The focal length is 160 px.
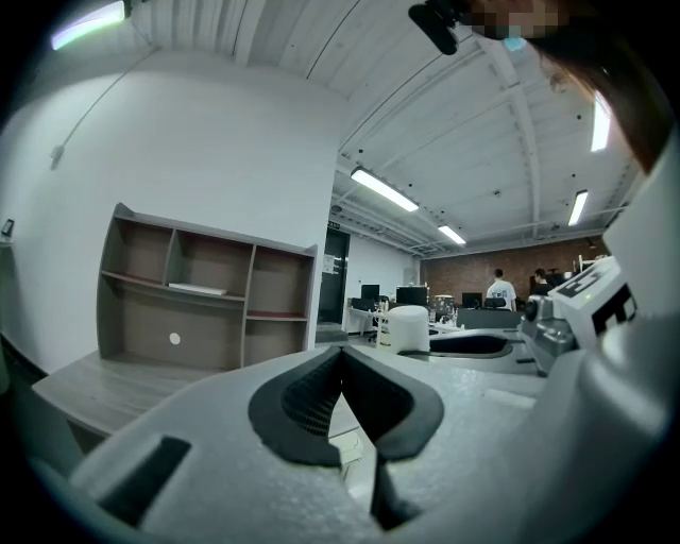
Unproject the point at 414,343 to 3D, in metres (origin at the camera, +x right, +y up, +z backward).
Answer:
(0.058, -0.059, -0.113)

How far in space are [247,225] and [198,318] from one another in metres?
0.456

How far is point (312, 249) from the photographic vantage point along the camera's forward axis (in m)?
0.724

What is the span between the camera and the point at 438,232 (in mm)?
3949

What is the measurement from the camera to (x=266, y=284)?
692mm

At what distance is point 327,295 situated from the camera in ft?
13.575

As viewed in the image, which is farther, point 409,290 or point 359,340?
point 359,340

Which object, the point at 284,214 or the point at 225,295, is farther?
the point at 284,214

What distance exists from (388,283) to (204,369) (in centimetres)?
482.4

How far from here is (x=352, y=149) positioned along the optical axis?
1.828 meters

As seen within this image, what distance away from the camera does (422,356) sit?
0.102m

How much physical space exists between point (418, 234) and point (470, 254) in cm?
202.9

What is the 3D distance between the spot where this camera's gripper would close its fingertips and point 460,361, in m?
0.075

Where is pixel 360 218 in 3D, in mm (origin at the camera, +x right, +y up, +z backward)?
(481, 1228, -3792)

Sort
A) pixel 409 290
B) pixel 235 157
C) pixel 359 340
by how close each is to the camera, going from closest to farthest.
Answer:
pixel 235 157
pixel 409 290
pixel 359 340

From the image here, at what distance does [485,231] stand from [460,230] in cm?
71.2

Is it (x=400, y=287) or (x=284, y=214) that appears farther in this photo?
(x=400, y=287)

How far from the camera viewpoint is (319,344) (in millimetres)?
3320

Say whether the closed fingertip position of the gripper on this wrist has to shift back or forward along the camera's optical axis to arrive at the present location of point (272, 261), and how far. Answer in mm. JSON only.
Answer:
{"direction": "forward", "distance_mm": 605}

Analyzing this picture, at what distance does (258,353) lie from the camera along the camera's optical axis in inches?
25.12

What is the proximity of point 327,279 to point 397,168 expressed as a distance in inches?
117.81

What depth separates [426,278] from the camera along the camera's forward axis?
5.346 metres

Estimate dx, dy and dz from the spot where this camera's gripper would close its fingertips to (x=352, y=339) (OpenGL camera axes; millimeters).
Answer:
(277, -1748, -3754)

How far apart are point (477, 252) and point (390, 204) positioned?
349.2cm

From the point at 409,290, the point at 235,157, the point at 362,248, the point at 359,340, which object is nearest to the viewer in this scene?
the point at 235,157

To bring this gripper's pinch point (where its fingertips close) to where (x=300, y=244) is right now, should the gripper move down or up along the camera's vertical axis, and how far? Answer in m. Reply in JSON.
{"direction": "up", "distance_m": 0.174}

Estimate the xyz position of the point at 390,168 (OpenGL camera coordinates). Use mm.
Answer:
(734, 1490, -2102)
